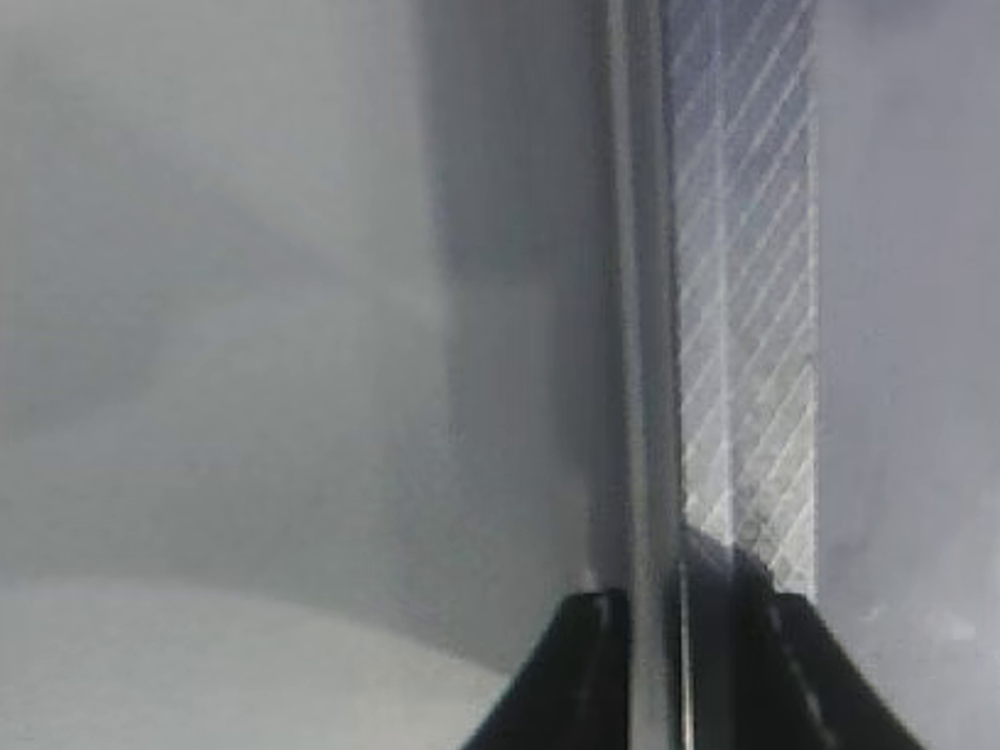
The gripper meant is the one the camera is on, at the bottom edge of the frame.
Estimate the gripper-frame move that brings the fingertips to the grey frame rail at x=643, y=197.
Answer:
The move that takes the tool tip to the grey frame rail at x=643, y=197, in its own frame, is 0.005 meters to the left, 0.049 meters up and 0.015 meters forward.
